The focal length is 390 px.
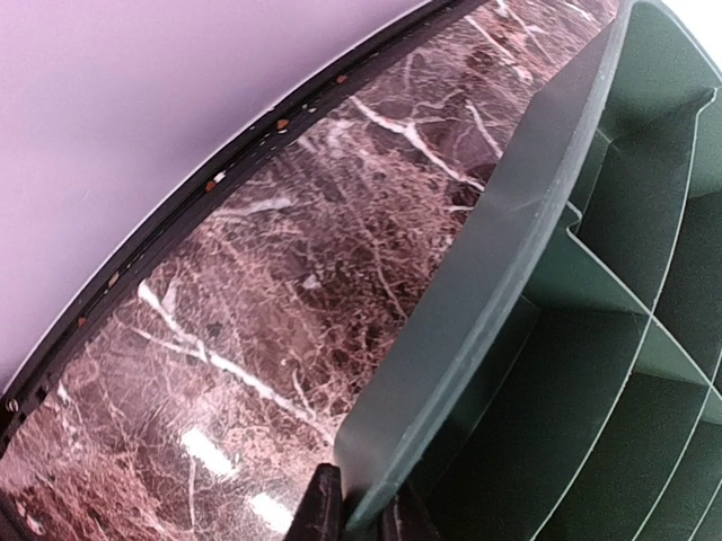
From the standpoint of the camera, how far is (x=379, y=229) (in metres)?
0.202

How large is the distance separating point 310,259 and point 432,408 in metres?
0.138

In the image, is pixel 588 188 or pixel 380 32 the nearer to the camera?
pixel 588 188

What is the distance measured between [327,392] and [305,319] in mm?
39

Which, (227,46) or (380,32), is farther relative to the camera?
(380,32)

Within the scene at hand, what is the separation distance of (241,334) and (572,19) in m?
0.348

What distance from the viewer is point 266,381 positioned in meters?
0.187

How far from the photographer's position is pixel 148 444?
17.6 centimetres

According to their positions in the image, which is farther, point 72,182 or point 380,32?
point 380,32

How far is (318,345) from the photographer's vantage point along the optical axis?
191 mm

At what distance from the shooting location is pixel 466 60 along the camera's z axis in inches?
8.84

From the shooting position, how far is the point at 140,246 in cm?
21.3

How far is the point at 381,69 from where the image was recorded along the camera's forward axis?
0.222 m

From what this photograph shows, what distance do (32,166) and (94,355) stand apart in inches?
4.25

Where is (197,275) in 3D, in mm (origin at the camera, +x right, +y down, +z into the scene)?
(-80, 2, 193)

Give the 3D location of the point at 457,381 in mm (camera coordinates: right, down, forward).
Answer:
(20, 20, 69)

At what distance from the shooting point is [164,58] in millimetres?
163
